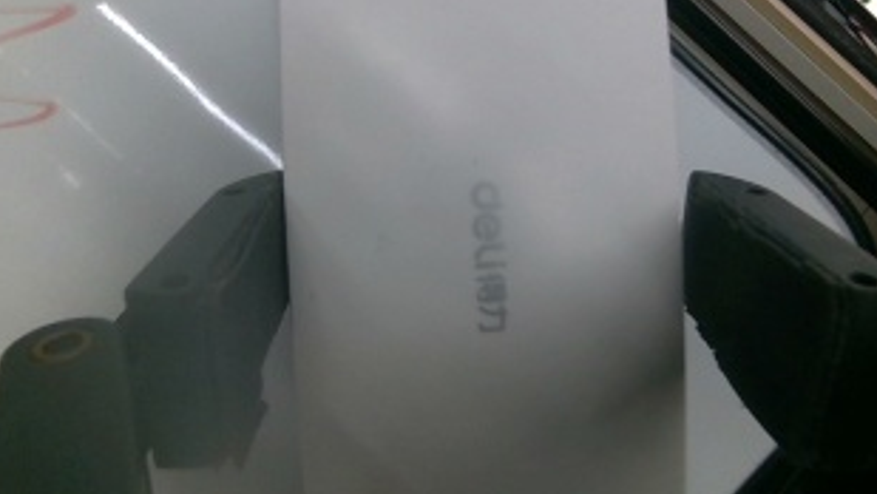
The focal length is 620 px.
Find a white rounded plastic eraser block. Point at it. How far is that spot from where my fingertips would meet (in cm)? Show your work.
Where the fingertips would meet: at (482, 208), depth ≈ 11.2 cm
White rounded plastic eraser block: at (481, 194), depth ≈ 8.7 cm
Forward = object depth - fingertip depth = 8.7 - 11.2 = -2.5 cm
Right of the fingertips ≈ -0.2 cm
Down from the fingertips ≈ -0.3 cm
Total distance = sqrt(forward^2 + right^2 + down^2) = sqrt((-2.5)^2 + (-0.2)^2 + (-0.3)^2) = 2.5 cm
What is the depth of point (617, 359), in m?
0.087
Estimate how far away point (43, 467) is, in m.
0.048
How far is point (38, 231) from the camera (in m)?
0.125
